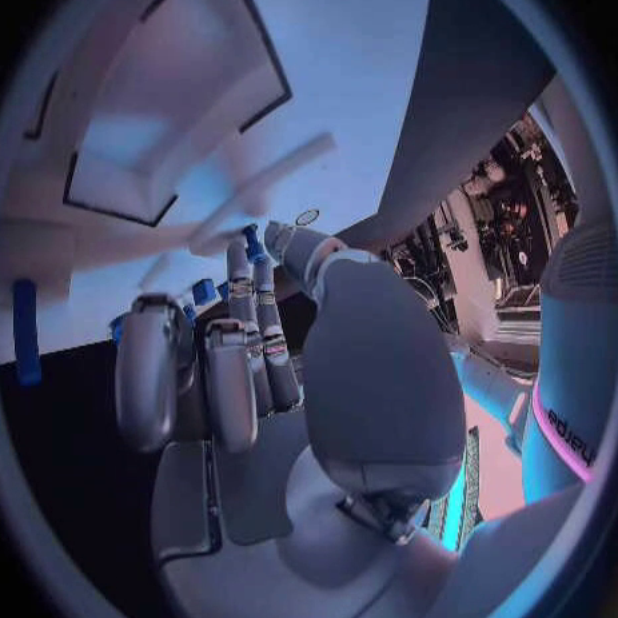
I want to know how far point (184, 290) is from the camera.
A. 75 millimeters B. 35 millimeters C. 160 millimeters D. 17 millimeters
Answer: C
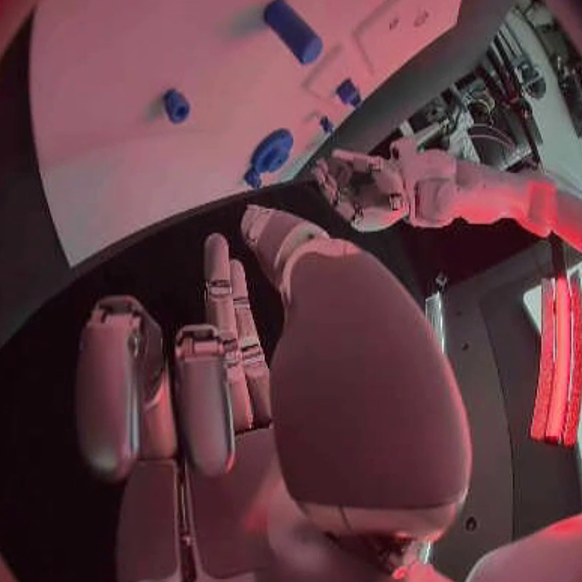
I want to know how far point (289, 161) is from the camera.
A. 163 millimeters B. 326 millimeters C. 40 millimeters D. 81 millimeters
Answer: B
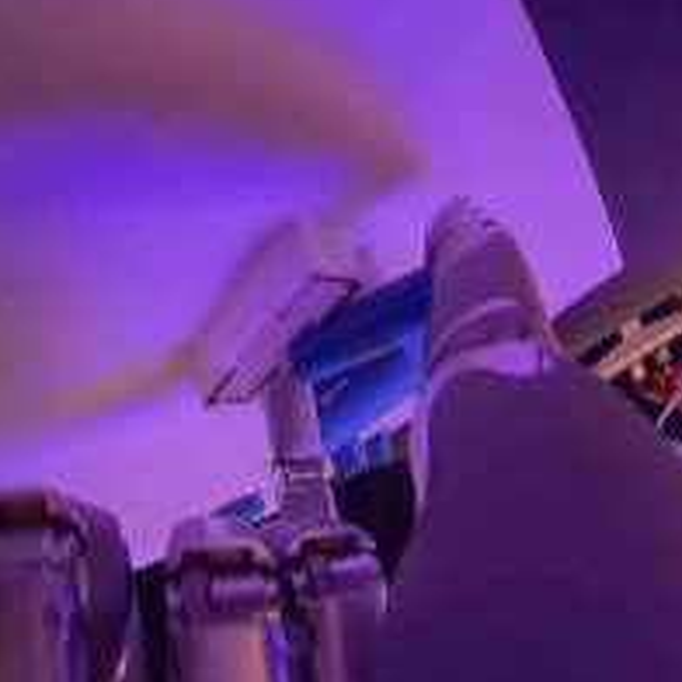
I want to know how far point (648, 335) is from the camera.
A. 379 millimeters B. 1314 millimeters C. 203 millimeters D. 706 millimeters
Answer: B
